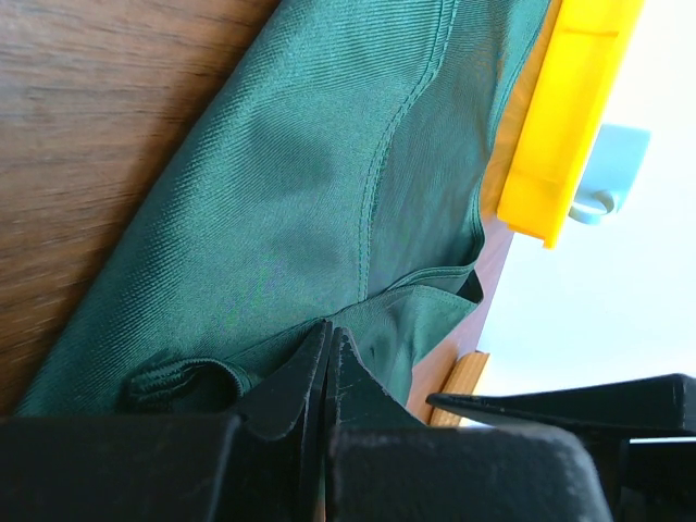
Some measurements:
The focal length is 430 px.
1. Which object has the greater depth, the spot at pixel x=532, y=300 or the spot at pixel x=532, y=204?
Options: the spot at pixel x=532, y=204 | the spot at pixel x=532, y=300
the spot at pixel x=532, y=300
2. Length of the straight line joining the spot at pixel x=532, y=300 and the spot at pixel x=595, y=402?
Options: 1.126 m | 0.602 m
0.602 m
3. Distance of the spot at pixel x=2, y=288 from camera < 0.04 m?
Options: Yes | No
No
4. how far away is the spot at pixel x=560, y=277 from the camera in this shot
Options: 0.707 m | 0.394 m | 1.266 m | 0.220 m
0.707 m
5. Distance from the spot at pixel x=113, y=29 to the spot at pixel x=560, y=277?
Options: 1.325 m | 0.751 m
0.751 m
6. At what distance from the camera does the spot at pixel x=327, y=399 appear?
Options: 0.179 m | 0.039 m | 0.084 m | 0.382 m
0.084 m
